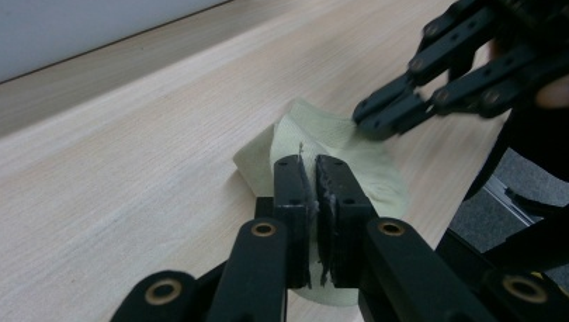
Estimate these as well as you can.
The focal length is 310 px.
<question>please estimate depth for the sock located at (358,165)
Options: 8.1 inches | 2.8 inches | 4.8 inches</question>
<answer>8.1 inches</answer>
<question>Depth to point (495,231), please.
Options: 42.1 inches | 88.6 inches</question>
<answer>42.1 inches</answer>
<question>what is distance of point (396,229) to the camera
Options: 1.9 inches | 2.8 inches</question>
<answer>2.8 inches</answer>
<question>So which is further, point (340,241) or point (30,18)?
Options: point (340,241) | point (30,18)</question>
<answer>point (30,18)</answer>
